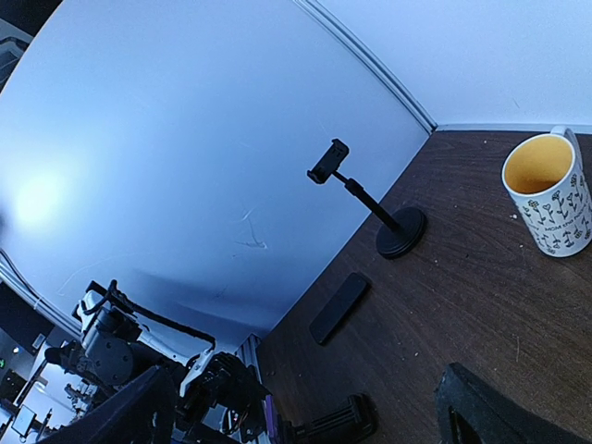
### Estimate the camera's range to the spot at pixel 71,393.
253.3 centimetres.

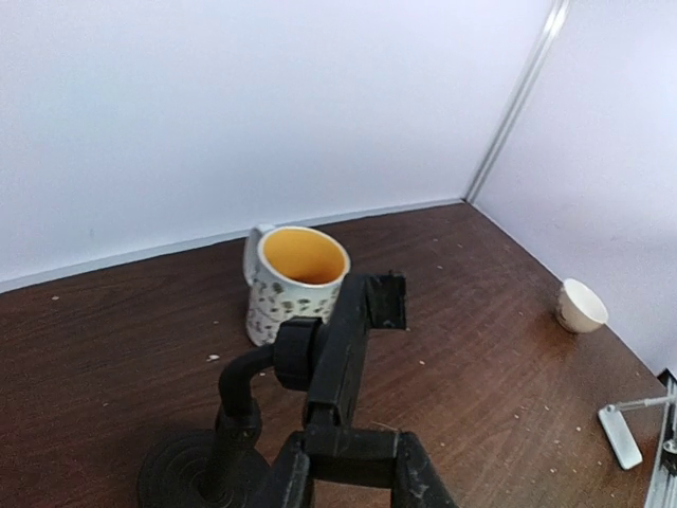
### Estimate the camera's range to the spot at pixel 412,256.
61.3 centimetres.

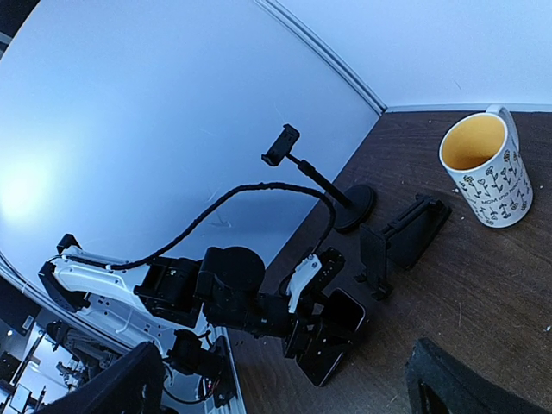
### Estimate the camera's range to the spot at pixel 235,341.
62.8 centimetres.

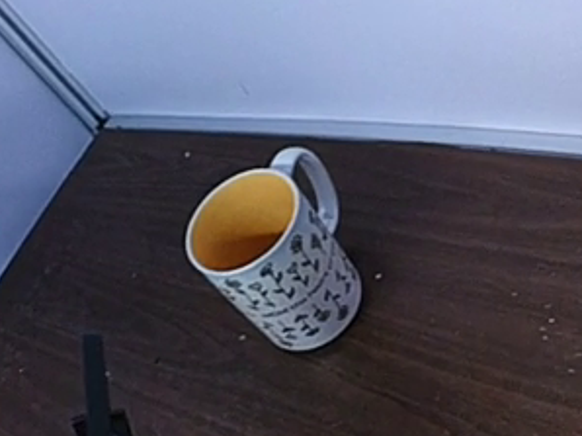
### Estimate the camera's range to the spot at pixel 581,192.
47.4 centimetres.

